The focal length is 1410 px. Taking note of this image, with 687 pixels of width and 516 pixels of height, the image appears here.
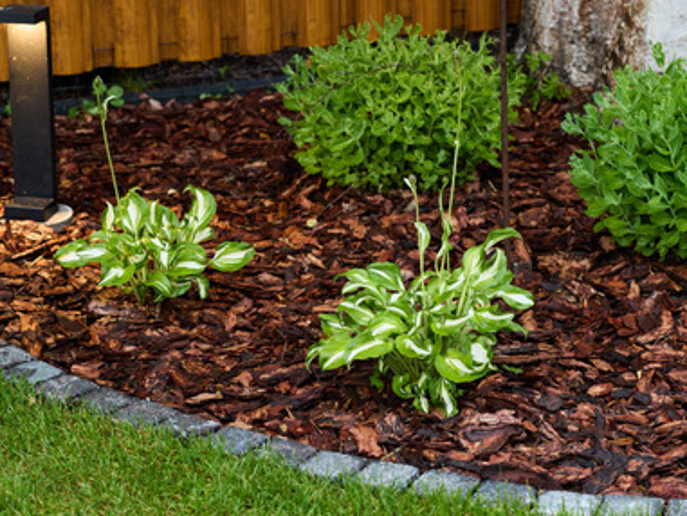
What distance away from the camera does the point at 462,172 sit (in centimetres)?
541

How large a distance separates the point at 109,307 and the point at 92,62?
2430mm

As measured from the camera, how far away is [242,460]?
12.0ft

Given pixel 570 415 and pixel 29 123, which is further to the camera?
pixel 29 123

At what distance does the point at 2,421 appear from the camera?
3.94 metres

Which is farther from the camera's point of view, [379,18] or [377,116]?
[379,18]

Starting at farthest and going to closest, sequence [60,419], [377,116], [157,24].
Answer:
[157,24] > [377,116] > [60,419]

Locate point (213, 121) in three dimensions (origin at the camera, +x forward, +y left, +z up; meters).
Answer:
(6.56, 0.60, 0.63)

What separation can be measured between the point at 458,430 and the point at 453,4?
3.92m

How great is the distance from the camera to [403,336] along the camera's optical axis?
12.6 feet

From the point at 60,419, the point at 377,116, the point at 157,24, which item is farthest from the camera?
the point at 157,24

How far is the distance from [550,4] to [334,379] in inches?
116

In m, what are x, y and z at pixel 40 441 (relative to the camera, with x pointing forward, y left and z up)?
(3.80, 0.80, -0.48)

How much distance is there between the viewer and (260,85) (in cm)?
712

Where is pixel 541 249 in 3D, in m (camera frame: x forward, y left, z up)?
(4.97, -0.70, 0.03)

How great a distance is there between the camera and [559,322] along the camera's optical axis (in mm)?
4483

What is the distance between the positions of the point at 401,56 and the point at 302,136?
19.3 inches

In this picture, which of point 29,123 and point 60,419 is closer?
point 60,419

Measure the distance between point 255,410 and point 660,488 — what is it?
1.16 m

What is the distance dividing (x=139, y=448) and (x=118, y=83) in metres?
3.51

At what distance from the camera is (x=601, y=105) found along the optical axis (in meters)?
4.86

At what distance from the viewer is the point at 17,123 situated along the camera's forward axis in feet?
17.6

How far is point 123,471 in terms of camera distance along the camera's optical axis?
3.65 m
